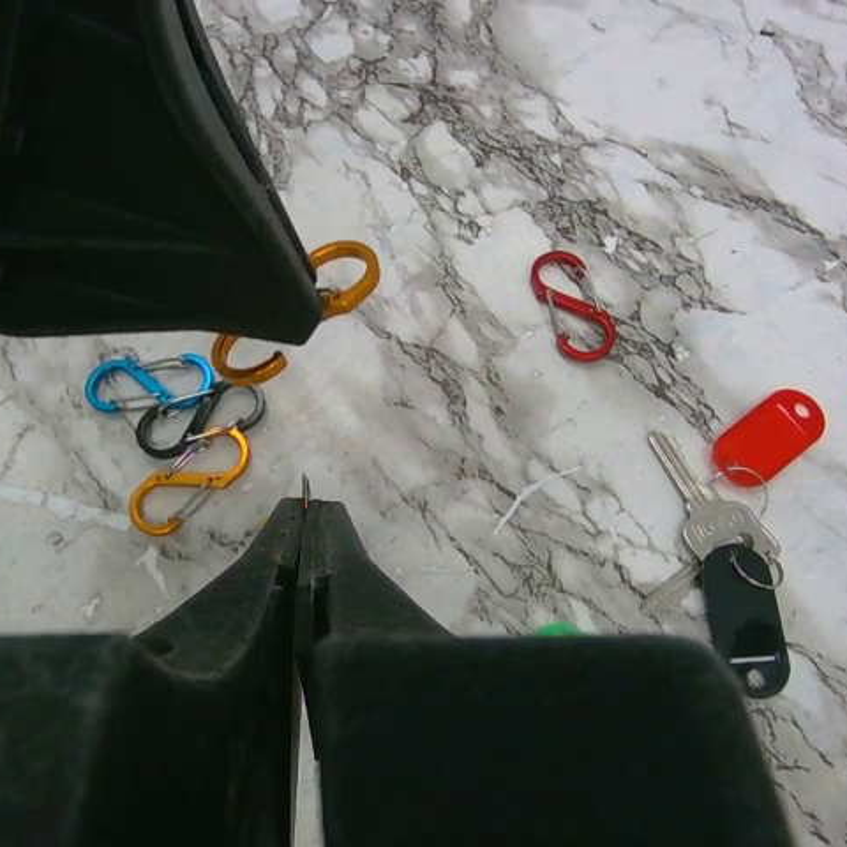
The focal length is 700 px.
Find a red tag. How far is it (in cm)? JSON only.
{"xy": [786, 424], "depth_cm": 25.0}
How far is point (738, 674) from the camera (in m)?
0.221
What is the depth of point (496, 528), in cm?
24.8
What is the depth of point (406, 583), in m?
0.243
